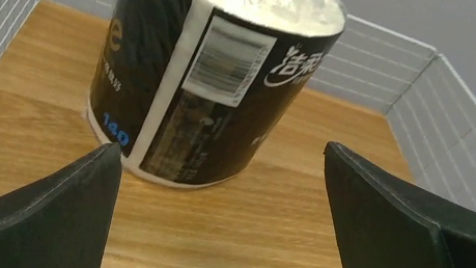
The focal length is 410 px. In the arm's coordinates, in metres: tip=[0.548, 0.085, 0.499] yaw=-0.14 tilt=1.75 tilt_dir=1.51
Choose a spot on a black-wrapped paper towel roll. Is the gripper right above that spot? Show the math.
Black-wrapped paper towel roll: at (223, 23)
Going straight down, the gripper lands at: (171, 241)
Error right in the picture ≈ -0.014 m (measured parallel to the ground, though from here the point appears right of the landing spot)
Error up in the picture ≈ 0.028 m
Picture right, in the arm's axes = (cos(yaw), sin(yaw)) = (cos(-0.14), sin(-0.14)) = (0.990, -0.140)
Picture up, in the arm's axes = (-sin(yaw), cos(yaw)) = (0.140, 0.990)
Move = error right * picture right + error up * picture up = -0.014 * (0.990, -0.140) + 0.028 * (0.140, 0.990) = (-0.010, 0.030) m
Goal = tip + move = (0.548, 0.085) + (-0.010, 0.030) = (0.538, 0.115) m
Length of the move = sqrt((-0.010)^2 + 0.030^2) = 0.032 m
Lined up (within 0.02 m)? 0.032 >= 0.02, so no
